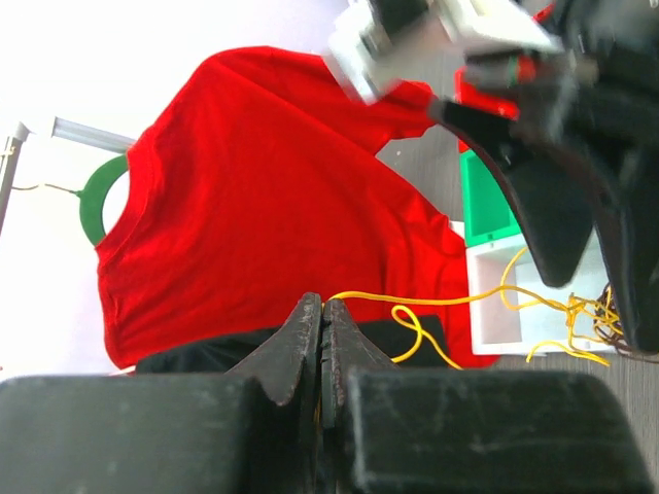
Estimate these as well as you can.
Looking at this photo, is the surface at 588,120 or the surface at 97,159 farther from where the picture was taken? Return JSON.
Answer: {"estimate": "surface at 97,159"}
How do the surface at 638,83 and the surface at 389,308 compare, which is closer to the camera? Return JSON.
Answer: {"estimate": "surface at 638,83"}
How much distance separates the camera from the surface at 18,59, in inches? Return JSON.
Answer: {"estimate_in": 23.8}
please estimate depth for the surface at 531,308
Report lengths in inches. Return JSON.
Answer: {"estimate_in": 20.3}
